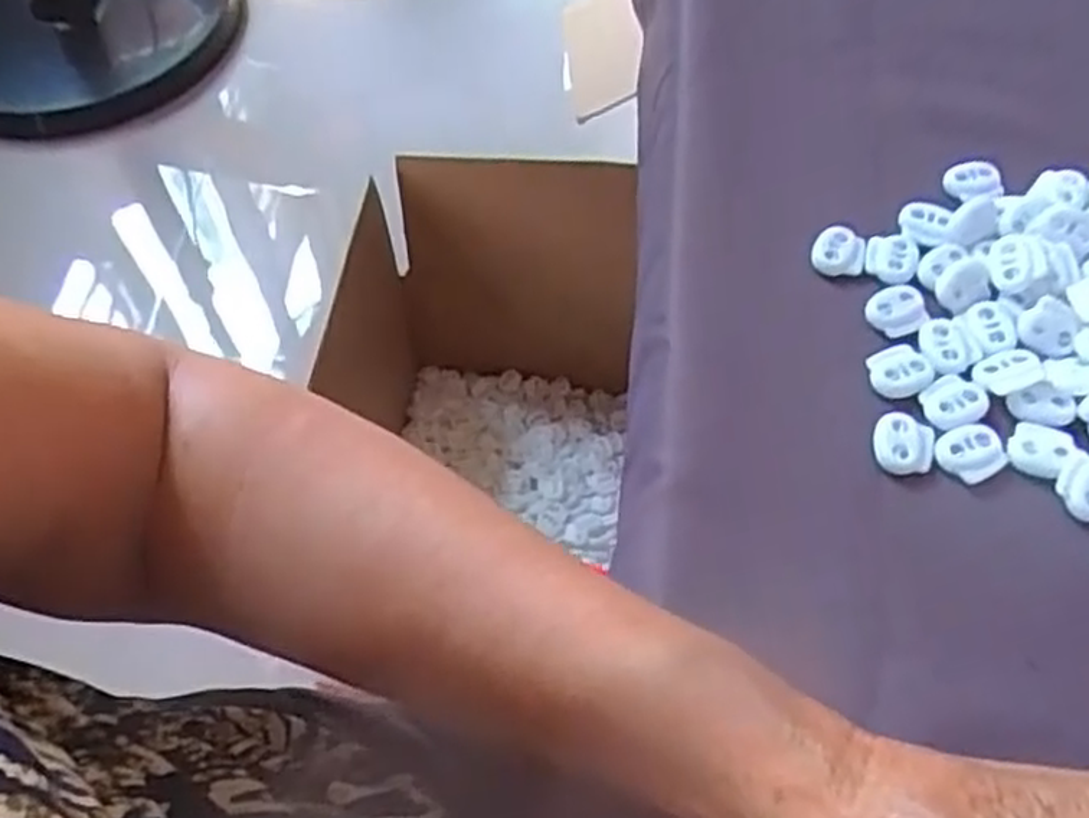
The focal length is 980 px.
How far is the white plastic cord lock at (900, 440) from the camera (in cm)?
32.9
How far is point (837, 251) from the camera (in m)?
0.37
